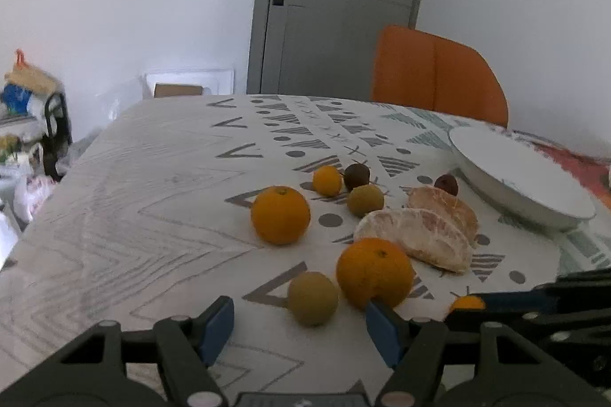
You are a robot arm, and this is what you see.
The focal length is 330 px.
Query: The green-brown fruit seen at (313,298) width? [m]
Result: Maybe 0.026 m.
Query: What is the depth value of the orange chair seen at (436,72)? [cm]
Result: Approximately 80.2 cm.
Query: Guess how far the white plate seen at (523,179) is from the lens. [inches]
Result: Maybe 14.3 in.
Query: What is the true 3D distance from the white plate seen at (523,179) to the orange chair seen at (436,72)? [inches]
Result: My estimate is 22.9 in.
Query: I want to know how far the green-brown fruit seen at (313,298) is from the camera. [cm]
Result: The depth is 15.9 cm.
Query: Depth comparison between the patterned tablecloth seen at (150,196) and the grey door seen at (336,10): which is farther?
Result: The grey door is farther.
